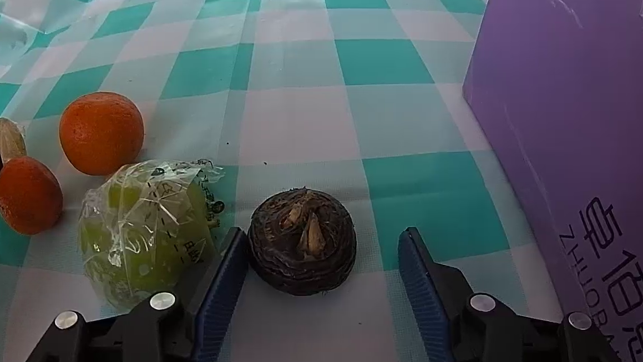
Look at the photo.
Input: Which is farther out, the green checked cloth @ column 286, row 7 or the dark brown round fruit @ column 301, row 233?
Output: green checked cloth
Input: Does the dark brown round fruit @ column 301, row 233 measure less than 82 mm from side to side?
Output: Yes.
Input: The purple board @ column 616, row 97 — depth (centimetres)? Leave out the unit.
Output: 7.1
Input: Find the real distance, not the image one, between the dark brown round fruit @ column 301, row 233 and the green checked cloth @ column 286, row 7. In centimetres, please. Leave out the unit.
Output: 22.7
